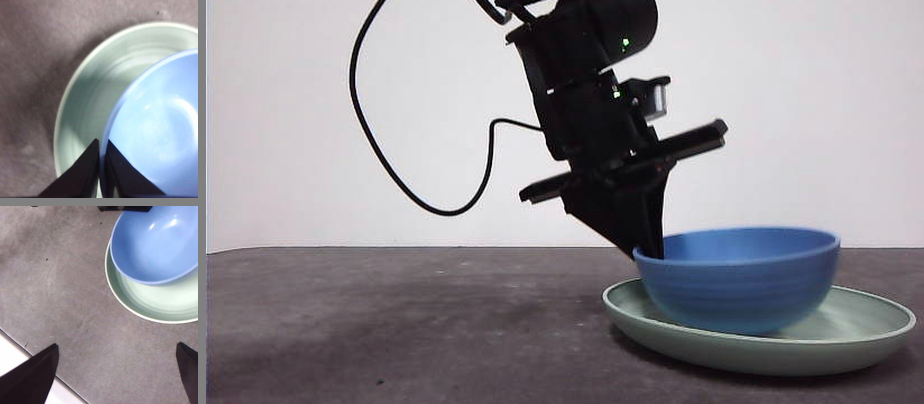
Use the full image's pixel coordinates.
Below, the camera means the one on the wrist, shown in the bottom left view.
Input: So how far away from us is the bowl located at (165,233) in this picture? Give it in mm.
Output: 296
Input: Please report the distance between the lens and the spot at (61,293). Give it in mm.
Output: 372
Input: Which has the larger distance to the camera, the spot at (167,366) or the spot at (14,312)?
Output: spot at (14,312)
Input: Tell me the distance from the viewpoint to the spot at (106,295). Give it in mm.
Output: 335
